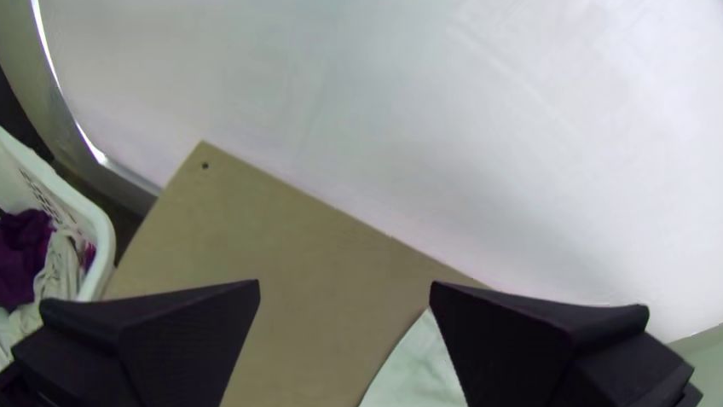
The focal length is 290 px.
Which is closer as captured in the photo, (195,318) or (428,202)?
(195,318)

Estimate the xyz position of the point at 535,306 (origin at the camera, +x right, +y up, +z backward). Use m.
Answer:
(0.044, -0.025, -0.061)

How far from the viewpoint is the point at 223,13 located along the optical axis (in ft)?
0.641

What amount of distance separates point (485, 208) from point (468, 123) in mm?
117

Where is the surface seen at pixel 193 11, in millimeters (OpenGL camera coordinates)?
(-151, 180, -195)

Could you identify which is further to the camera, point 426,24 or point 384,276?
point 384,276

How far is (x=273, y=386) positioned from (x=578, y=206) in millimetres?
360

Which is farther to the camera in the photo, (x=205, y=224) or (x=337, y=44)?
(x=205, y=224)

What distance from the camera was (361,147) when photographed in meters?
0.293

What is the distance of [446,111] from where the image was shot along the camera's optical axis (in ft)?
0.760

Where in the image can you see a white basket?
(66, 191)

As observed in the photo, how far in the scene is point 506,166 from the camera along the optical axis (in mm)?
256

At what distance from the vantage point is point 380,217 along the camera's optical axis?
37.3cm

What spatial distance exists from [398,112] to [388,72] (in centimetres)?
4.0

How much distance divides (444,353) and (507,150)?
23.0 cm

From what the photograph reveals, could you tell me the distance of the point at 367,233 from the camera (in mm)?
328

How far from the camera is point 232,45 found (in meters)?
0.222

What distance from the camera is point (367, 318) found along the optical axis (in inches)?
11.23
